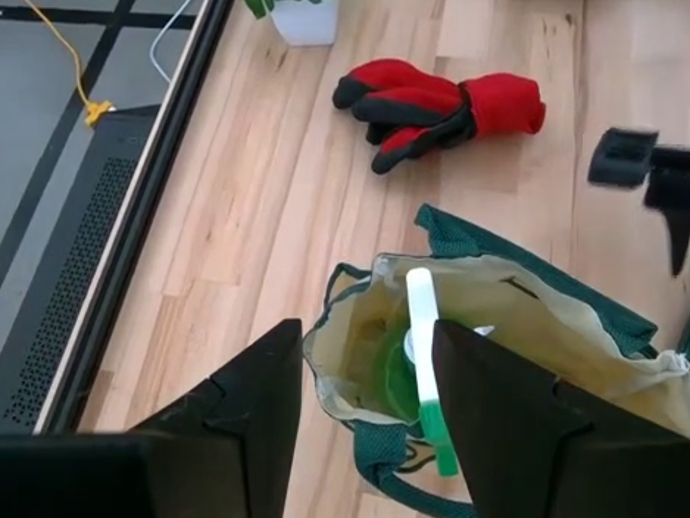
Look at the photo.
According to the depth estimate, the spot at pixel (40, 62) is 1703mm from the camera.
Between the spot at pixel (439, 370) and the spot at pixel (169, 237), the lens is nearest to the spot at pixel (439, 370).
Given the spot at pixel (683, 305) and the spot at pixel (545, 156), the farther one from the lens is the spot at pixel (545, 156).
